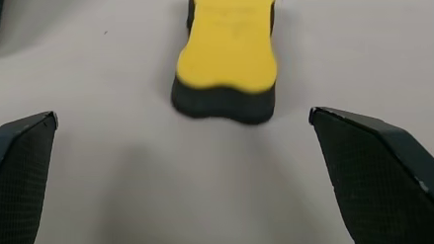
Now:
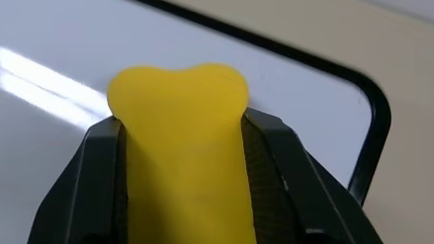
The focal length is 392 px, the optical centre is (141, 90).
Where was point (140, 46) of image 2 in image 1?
out of view
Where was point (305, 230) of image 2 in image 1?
on the gripper
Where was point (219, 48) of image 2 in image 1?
out of view
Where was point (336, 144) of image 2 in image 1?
out of view
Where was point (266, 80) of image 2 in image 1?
out of view
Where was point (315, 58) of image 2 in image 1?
out of view
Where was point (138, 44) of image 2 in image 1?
out of view
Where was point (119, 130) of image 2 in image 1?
on the gripper
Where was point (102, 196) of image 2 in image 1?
on the gripper
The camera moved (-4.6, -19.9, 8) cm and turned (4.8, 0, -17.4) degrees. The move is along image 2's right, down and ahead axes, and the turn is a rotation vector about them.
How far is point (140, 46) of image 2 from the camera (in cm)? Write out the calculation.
Match in image 1: out of view, so can't triangulate
Depth ≈ 12.9 cm
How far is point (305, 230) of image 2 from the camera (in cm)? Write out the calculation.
Match in image 1: it moves with the camera, so can't triangulate
Depth ≈ 6.2 cm
